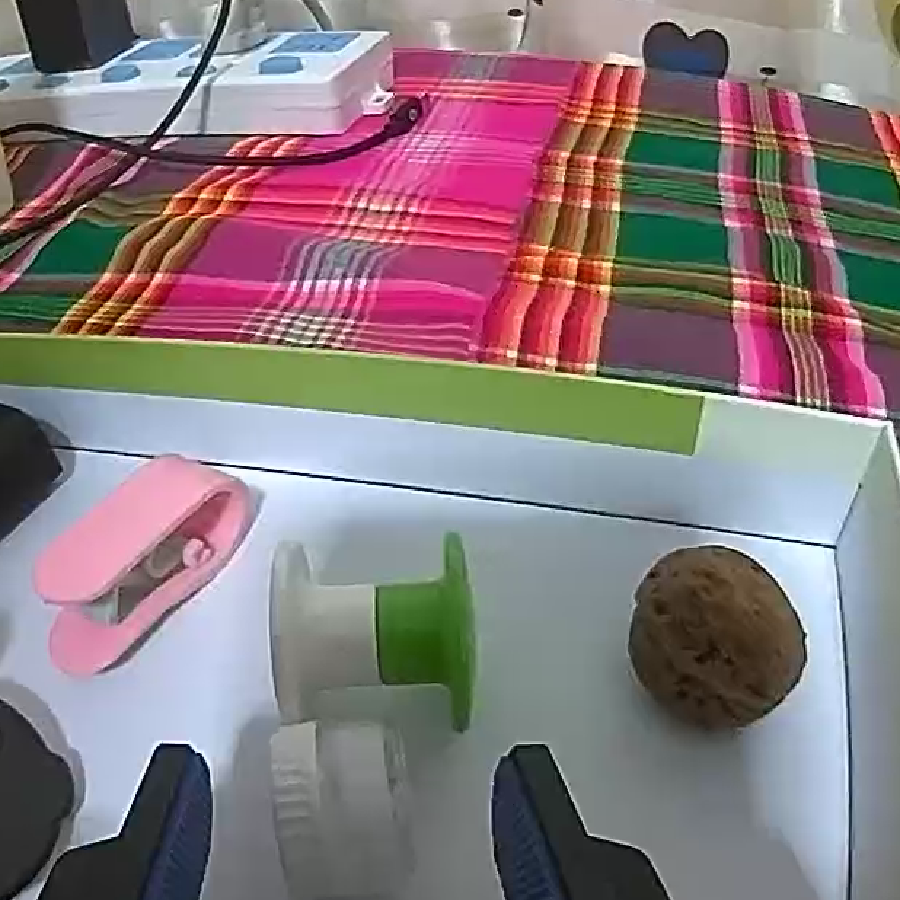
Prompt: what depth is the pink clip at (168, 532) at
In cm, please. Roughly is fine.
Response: 16 centimetres

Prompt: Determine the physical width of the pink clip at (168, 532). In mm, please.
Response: 25 millimetres

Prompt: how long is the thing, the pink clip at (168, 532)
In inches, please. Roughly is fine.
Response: 2 inches

